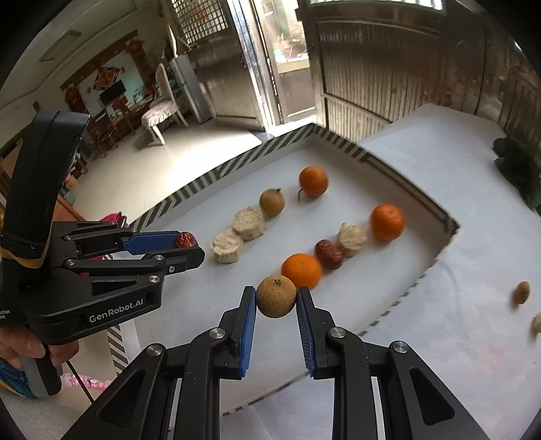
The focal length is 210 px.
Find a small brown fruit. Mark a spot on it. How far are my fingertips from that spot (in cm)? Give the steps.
Where the fingertips would meet: at (273, 297), depth ≈ 12.9 cm
Small brown fruit: at (277, 290), depth ≈ 11.1 cm
Forward = object depth − fingertip depth = 11.1 − 12.9 = -1.8 cm
Right of the fingertips ≈ 0.2 cm
Down from the fingertips ≈ -0.9 cm
Distance = √(forward² + right² + down²) = √((-1.8)² + 0.2² + (-0.9)²) = 2.0 cm
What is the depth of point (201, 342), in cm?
7.1
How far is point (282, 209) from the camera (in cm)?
20.8
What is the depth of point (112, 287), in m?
0.085
